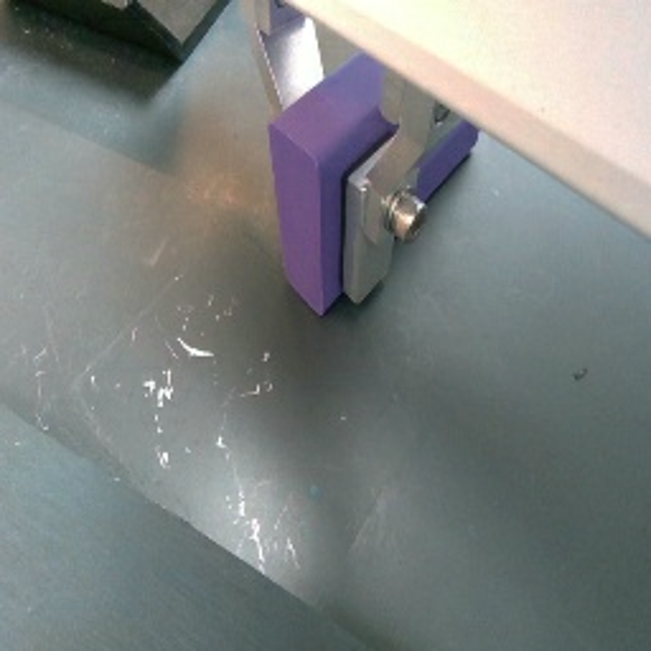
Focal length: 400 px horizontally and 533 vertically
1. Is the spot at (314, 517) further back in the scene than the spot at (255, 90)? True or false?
false
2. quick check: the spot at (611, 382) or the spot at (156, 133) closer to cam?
the spot at (611, 382)
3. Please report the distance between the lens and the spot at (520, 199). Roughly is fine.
7 in
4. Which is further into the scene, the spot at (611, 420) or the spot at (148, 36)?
the spot at (148, 36)
